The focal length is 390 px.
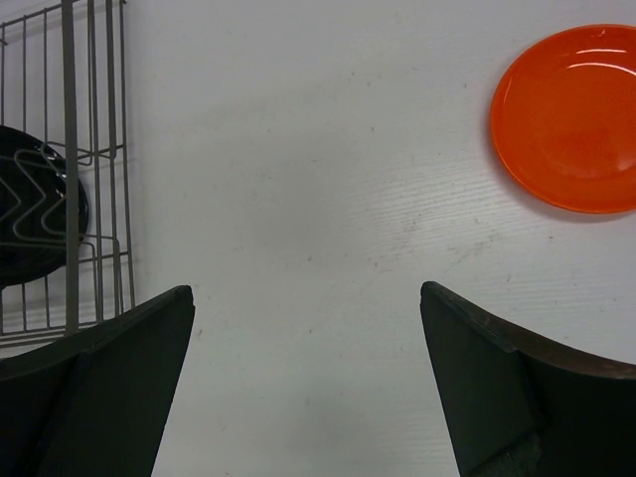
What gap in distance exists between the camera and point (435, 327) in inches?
5.10

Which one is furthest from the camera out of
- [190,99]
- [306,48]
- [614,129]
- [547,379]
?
[190,99]

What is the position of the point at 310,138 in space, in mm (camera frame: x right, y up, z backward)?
(-9, 95, -365)

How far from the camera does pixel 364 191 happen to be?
346mm

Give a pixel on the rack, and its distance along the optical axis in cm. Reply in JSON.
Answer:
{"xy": [93, 150], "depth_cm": 42.2}

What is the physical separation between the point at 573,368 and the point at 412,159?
28.9cm

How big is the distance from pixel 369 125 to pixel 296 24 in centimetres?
13.3

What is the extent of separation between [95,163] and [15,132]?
0.077 meters

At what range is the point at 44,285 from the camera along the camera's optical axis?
41.4 centimetres

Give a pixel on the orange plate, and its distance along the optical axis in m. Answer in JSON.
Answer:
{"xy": [569, 116], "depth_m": 0.308}

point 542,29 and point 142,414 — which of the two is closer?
point 142,414

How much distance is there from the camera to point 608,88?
30.4cm

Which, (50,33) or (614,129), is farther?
(50,33)

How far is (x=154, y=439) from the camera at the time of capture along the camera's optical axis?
0.114 m

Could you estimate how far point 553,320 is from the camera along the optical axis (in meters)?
0.297

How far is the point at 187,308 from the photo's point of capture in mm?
142

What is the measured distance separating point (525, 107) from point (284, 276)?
0.804 feet

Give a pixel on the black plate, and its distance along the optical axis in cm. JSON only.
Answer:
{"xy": [35, 214], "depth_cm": 34.5}

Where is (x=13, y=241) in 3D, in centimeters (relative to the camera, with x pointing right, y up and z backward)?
(-27.0, -0.1, -34.1)

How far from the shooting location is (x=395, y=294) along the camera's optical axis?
328mm
